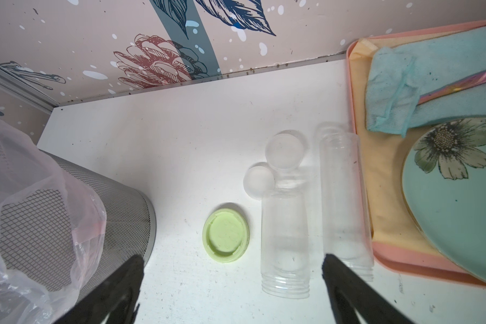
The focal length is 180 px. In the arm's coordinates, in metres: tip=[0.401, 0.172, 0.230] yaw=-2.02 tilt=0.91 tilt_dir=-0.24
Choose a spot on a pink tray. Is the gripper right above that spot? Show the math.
Pink tray: pixel (400, 260)
Spot straight below the gripper: (268, 253)
Gap right in the picture ≈ 0.171 m
Gap up in the picture ≈ -0.005 m
Picture right, in the arm's axes = (cos(yaw), sin(yaw)) = (cos(-2.02), sin(-2.02)) = (-0.434, -0.901)
Picture up, in the arm's axes = (-sin(yaw), cos(yaw)) = (0.901, -0.434)
Move = gap right × picture right + gap up × picture up = 0.171 × (-0.434, -0.901) + (-0.005) × (0.901, -0.434) = (-0.079, -0.152) m
New position = tip + move = (0.401, 0.172) + (-0.079, -0.152) = (0.322, 0.020) m
Distance to move = √((-0.079)² + (-0.152)²) = 0.171 m
Lined up (within 0.02 m)? 0.171 ≥ 0.02, so no
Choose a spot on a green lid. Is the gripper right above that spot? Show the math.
Green lid: pixel (226, 234)
Spot straight below the gripper: (268, 253)
Gap right in the picture ≈ -0.069 m
Gap up in the picture ≈ 0.026 m
Picture right, in the arm's axes = (cos(yaw), sin(yaw)) = (cos(-2.02), sin(-2.02)) = (-0.434, -0.901)
Picture up, in the arm's axes = (-sin(yaw), cos(yaw)) = (0.901, -0.434)
Move = gap right × picture right + gap up × picture up = -0.069 × (-0.434, -0.901) + 0.026 × (0.901, -0.434) = (0.053, 0.051) m
New position = tip + move = (0.401, 0.172) + (0.053, 0.051) = (0.454, 0.223) m
Distance to move = √(0.053² + 0.051²) = 0.074 m
Lined up (within 0.02 m)? 0.074 ≥ 0.02, so no
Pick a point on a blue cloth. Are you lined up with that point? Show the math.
Blue cloth: pixel (415, 68)
Spot straight below the gripper: (268, 253)
Gap right in the picture ≈ 0.264 m
Gap up in the picture ≈ 0.264 m
Picture right, in the arm's axes = (cos(yaw), sin(yaw)) = (cos(-2.02), sin(-2.02)) = (-0.434, -0.901)
Picture up, in the arm's axes = (-sin(yaw), cos(yaw)) = (0.901, -0.434)
Move = gap right × picture right + gap up × picture up = 0.264 × (-0.434, -0.901) + 0.264 × (0.901, -0.434) = (0.123, -0.352) m
New position = tip + move = (0.401, 0.172) + (0.123, -0.352) = (0.524, -0.180) m
Distance to move = √(0.123² + (-0.352)²) = 0.373 m
Lined up (within 0.02 m)? 0.373 ≥ 0.02, so no
